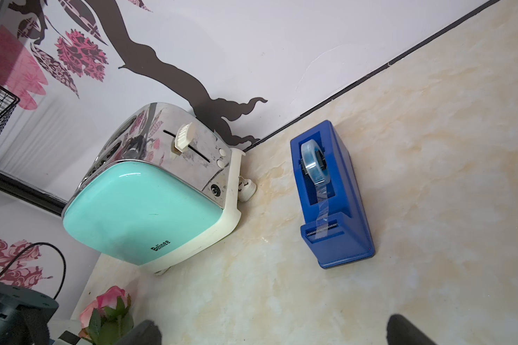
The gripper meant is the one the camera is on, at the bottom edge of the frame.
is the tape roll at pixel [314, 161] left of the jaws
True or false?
False.
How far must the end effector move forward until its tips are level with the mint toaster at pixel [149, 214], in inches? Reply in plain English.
Measured along the approach axis, the fingertips are short of the mint toaster at pixel [149, 214] by 9.1 inches.
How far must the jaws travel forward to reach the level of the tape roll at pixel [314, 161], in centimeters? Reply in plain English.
Depth-wise, along the approach, the tape roll at pixel [314, 161] lies in front of the fingers by 18.4 centimeters.
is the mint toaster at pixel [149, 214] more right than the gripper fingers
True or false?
False.
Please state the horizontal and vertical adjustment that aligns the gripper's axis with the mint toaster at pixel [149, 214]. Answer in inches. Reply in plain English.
Aligning the claw with the mint toaster at pixel [149, 214] in the tool frame takes 7.1 inches to the left and 3.3 inches down.
